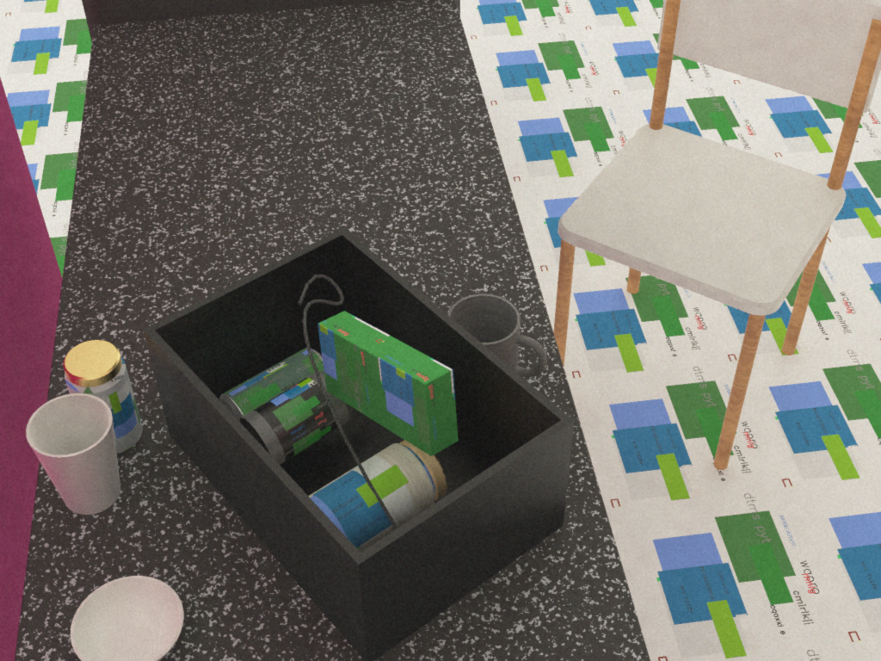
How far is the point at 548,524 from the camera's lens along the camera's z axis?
1257 millimetres

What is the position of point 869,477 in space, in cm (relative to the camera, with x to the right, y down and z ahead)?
(86.0, 29.4, 240.8)

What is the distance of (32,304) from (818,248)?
152.9 centimetres

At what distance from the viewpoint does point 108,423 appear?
1240 mm

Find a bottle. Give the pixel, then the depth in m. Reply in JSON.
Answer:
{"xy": [295, 418], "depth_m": 1.277}

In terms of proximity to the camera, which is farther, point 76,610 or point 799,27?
point 799,27

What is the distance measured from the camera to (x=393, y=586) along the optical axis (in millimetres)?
1111

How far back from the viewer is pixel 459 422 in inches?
52.98

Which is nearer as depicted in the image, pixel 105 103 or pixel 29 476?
pixel 105 103

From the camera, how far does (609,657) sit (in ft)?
3.842

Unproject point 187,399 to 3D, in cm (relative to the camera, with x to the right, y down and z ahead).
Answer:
(-26.3, 7.2, 124.7)

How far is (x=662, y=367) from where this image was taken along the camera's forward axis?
8.624 ft

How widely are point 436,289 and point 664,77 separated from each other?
3.450 ft

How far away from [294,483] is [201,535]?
21.8cm

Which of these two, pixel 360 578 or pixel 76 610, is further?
pixel 76 610

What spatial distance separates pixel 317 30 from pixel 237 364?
2.733 ft

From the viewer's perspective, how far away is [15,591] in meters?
1.850

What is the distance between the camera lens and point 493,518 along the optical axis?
1.167 meters
